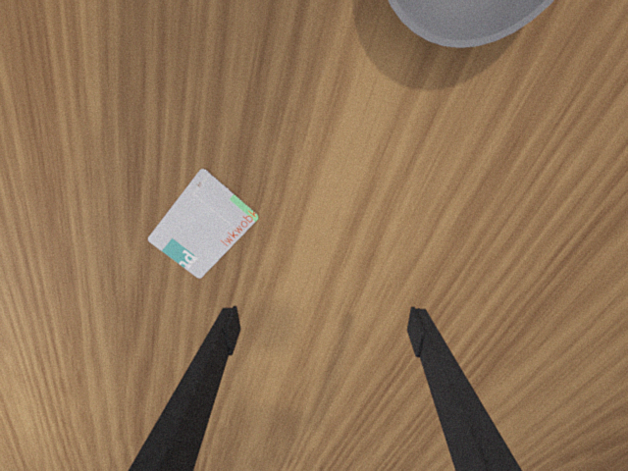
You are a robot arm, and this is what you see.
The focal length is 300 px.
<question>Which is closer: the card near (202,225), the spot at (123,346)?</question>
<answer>the card near (202,225)</answer>
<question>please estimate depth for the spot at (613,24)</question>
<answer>0.155 m</answer>
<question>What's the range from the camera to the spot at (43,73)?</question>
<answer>0.194 m</answer>
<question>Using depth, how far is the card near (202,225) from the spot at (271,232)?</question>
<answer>0.055 m</answer>
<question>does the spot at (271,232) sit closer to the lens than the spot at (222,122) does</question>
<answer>no</answer>
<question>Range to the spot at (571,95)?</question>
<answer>0.171 m</answer>
